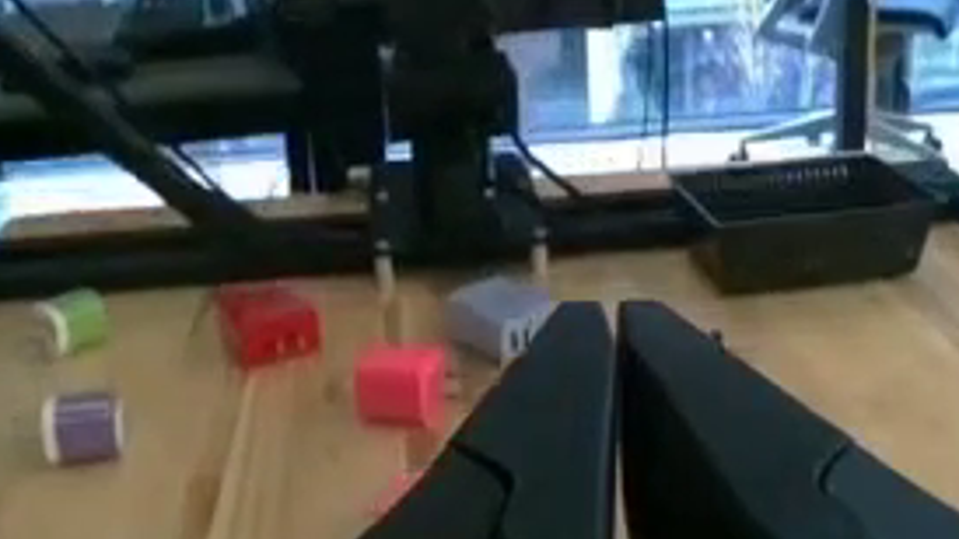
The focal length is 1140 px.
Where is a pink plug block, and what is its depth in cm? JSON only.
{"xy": [404, 369], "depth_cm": 58.0}
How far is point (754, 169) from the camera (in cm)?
86.1
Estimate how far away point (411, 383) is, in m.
0.578
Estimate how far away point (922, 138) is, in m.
3.669
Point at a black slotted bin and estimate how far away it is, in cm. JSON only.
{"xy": [817, 222], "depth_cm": 71.4}
